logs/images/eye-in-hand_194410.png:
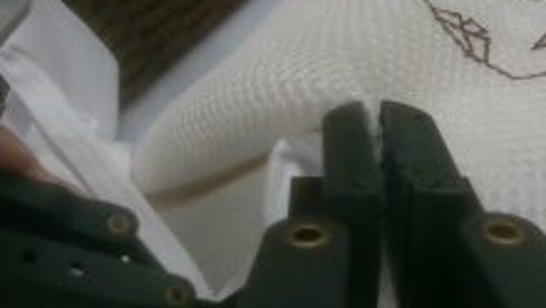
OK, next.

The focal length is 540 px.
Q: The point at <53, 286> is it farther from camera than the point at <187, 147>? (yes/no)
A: no
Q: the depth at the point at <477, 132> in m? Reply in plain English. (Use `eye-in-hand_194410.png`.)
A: The point at <477, 132> lies at roughly 0.139m from the camera.
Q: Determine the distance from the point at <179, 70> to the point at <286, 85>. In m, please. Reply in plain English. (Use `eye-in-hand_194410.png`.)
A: In the real scene, the point at <179, 70> and the point at <286, 85> are separated by 0.171m, point to point.
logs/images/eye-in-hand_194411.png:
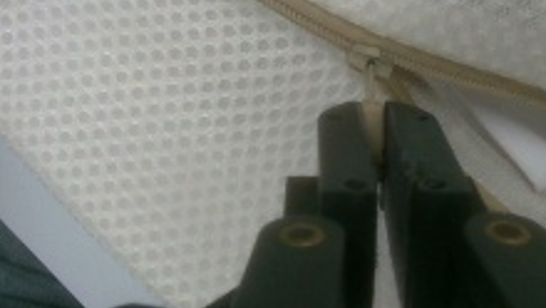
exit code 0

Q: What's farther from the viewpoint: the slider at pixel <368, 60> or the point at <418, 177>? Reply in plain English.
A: Of the slider at pixel <368, 60> and the point at <418, 177>, the more distant from the viewpoint is the slider at pixel <368, 60>.
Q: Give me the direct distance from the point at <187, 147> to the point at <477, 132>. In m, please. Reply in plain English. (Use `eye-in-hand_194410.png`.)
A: The estimated distance from the point at <477, 132> to the point at <187, 147> is 0.087m.
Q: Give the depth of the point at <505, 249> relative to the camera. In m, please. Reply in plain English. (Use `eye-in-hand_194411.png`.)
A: The distance between the lens and the point at <505, 249> is 0.063m.
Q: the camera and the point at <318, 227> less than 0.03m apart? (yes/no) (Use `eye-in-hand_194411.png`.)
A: no
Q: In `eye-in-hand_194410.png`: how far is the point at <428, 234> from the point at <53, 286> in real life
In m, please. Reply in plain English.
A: In the real scene, the point at <53, 286> and the point at <428, 234> are separated by 0.082m, point to point.
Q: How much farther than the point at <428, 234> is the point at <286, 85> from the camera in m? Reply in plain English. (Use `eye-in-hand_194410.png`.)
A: The front-to-back separation from the point at <428, 234> back to the point at <286, 85> is 0.071m.
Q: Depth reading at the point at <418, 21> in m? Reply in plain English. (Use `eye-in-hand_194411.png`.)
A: The point at <418, 21> lies at roughly 0.093m from the camera.
